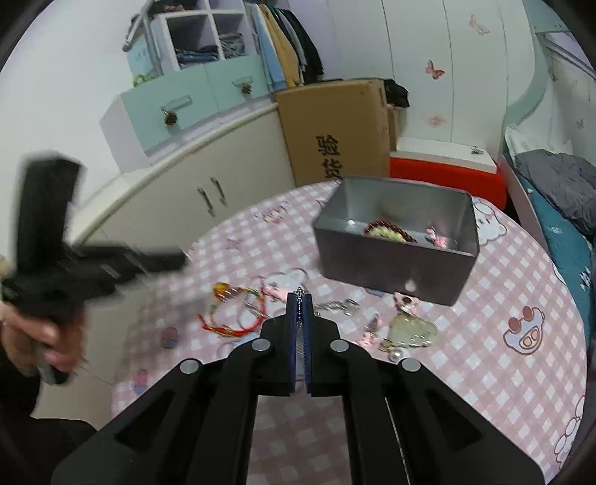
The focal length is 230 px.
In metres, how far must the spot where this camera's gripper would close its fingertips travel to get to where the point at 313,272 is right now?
0.12

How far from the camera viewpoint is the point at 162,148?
653 mm

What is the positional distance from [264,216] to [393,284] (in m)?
0.22

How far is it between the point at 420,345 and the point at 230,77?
1.08 metres

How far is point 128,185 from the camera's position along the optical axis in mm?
554

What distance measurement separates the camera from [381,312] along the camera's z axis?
7.56 inches

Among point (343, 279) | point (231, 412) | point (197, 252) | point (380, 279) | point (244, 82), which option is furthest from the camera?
point (244, 82)

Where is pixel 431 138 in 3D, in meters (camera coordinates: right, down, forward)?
(0.895, -0.703, 1.237)

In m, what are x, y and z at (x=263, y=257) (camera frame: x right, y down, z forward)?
(-0.042, 0.017, 0.279)

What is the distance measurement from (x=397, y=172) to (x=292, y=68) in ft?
2.71

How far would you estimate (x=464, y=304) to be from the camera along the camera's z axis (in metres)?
0.17

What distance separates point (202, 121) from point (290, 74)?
0.55 metres

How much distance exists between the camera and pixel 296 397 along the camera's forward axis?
0.497ft

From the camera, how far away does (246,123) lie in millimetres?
825

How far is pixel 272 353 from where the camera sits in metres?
0.08

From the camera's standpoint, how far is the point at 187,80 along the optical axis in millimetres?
622

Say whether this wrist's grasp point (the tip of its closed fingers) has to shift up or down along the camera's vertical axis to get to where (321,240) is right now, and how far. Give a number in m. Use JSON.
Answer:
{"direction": "up", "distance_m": 0.039}

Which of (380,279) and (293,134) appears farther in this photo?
(293,134)

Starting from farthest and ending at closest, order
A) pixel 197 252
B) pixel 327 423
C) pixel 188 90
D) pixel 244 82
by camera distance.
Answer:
pixel 244 82
pixel 188 90
pixel 197 252
pixel 327 423

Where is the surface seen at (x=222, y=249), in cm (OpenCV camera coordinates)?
(-10.4, 0.8, 30.8)

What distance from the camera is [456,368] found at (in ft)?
0.43

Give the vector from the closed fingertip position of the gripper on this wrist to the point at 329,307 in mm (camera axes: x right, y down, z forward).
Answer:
(29, 24, 80)

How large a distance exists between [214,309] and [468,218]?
28.0 centimetres

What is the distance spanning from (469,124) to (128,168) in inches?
74.17

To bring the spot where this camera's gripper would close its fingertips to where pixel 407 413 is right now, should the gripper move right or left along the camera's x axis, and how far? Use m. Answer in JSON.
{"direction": "right", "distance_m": 0.032}

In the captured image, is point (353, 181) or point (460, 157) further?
point (460, 157)

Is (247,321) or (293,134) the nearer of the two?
(247,321)
